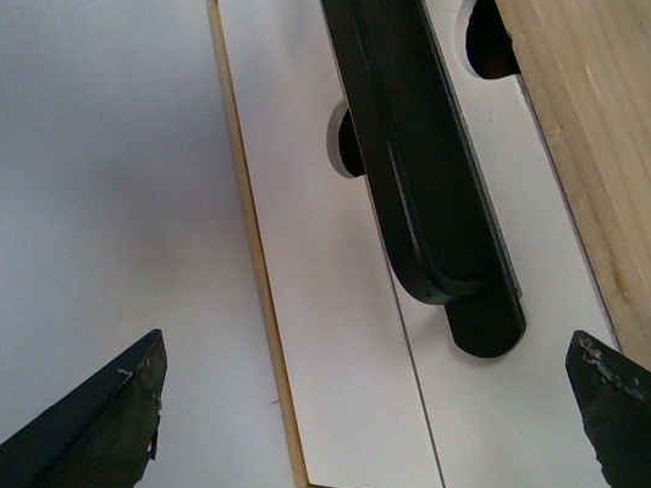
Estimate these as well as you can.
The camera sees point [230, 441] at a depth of 26.4 centimetres.
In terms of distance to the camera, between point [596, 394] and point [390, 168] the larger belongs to point [390, 168].
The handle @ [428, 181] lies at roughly 17.1 centimetres from the camera.
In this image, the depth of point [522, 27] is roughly 15.6 centimetres.
